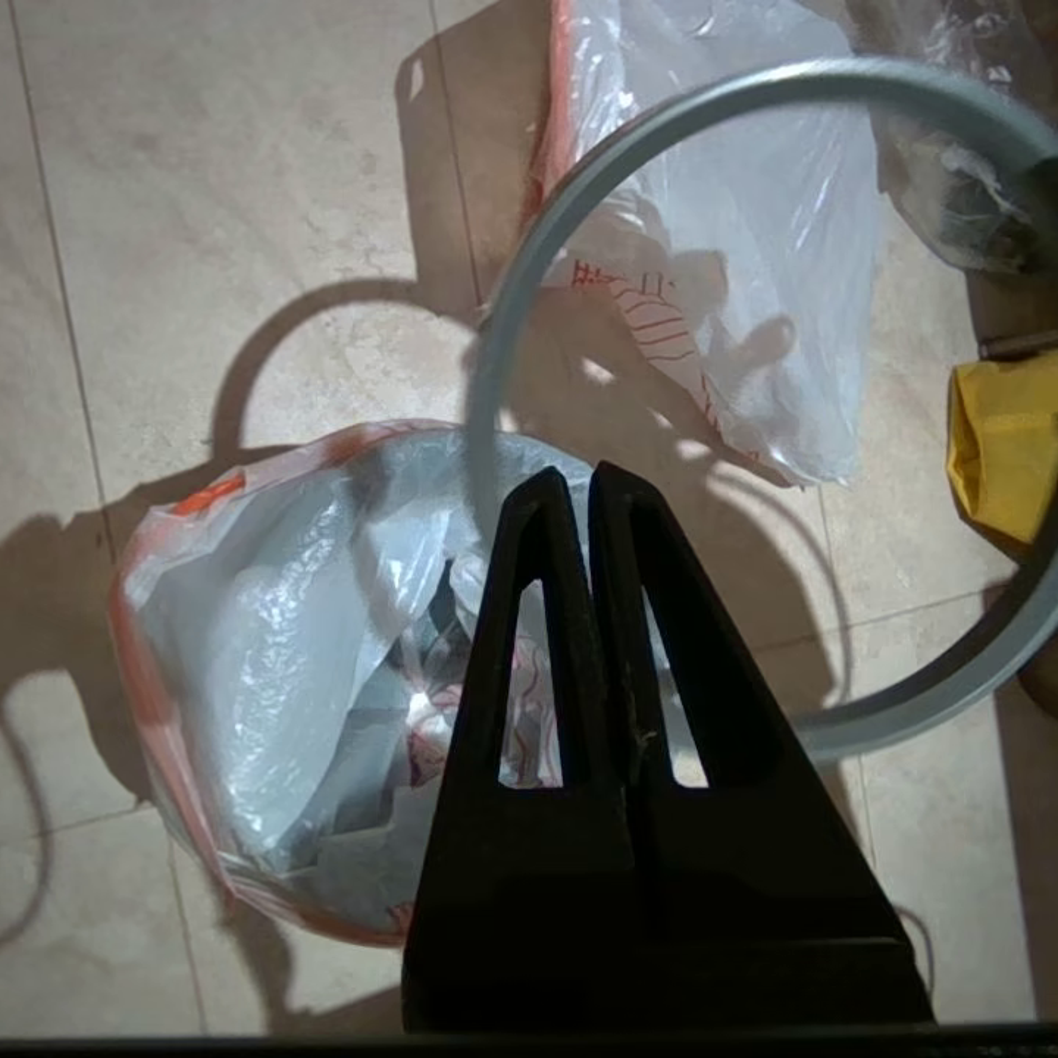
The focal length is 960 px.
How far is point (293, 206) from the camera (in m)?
0.736
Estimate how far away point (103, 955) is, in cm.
68.0
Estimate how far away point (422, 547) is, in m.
0.537
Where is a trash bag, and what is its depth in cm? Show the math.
Pixel: (294, 604)
Opposite edges: (232, 892), (331, 435)
Apparent size = √((331 - 232)² + (892 - 435)²) = 468 px
Physical size ≈ 22.0 cm
Distance from the camera = focal length · physical size / apparent size = 960 · 22.0 / 468 = 45.1 cm
